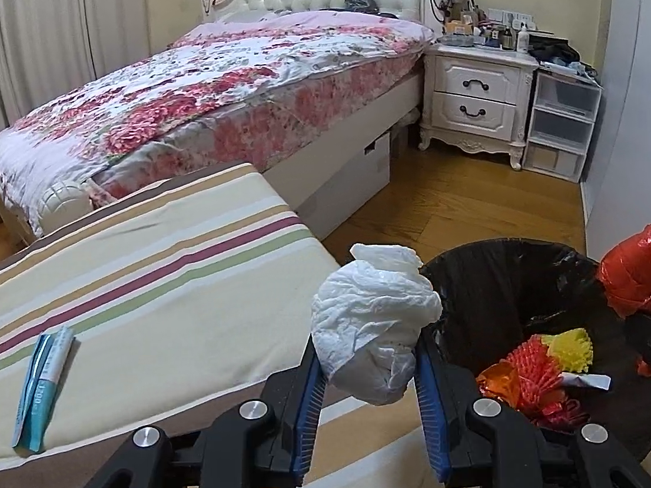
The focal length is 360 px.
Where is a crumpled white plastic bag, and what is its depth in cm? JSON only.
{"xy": [374, 321], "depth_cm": 9.9}
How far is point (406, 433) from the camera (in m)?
0.152
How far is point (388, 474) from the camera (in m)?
0.137
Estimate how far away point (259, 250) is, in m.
0.250
